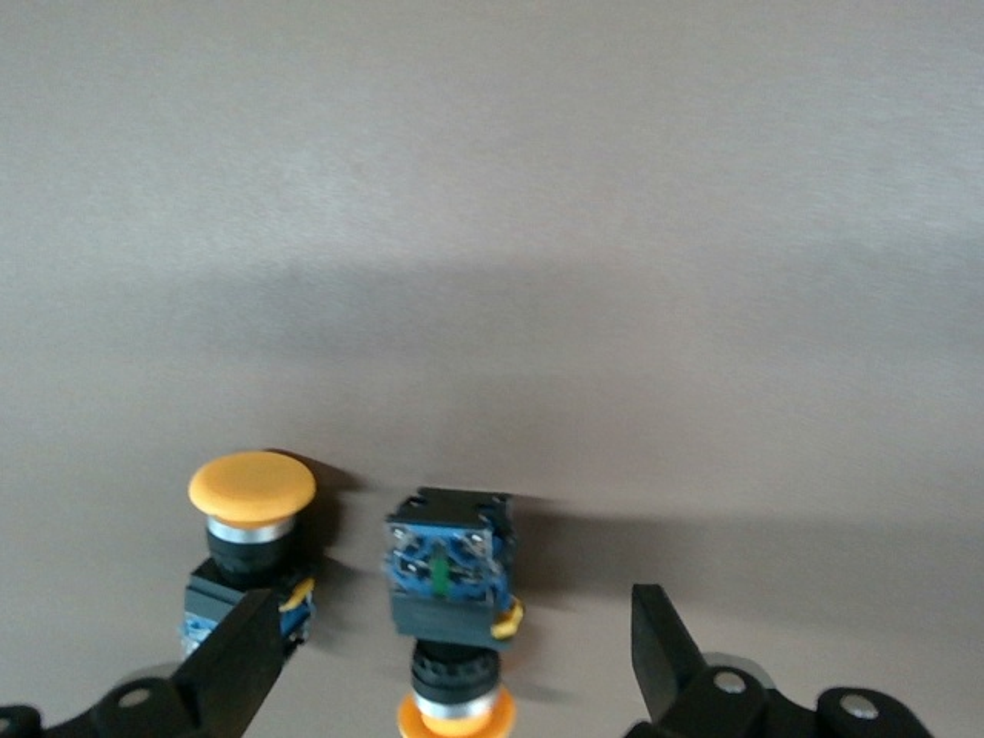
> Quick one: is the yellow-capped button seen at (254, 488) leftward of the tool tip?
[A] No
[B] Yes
[B] Yes
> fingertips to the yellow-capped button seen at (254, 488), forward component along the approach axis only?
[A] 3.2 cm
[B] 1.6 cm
[A] 3.2 cm
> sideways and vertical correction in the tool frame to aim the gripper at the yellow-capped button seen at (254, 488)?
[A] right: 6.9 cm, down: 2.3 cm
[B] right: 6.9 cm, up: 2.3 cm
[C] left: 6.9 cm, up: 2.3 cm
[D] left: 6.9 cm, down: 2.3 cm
[C] left: 6.9 cm, up: 2.3 cm
